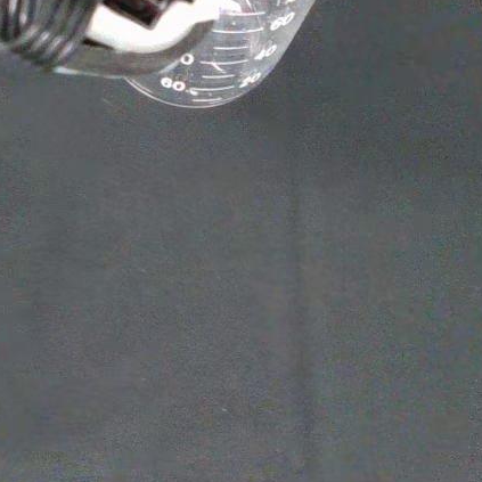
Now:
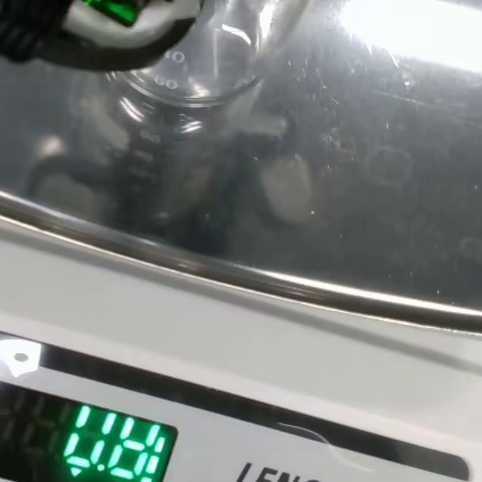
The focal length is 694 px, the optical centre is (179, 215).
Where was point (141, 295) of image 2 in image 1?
out of view
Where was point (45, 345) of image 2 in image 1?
out of view
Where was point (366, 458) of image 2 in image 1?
out of view
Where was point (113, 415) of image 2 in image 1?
out of view
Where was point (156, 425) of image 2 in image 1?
out of view
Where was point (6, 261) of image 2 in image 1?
out of view
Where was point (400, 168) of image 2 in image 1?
out of view
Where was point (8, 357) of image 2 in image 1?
out of view
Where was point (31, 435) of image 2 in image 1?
out of view
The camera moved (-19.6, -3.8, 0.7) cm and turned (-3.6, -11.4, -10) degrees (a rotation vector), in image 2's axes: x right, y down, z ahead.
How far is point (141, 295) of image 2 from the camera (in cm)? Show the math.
Same point in image 1: out of view, so can't triangulate
Depth ≈ 18.1 cm
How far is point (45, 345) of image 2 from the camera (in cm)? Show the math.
Same point in image 1: out of view, so can't triangulate
Depth ≈ 17.7 cm
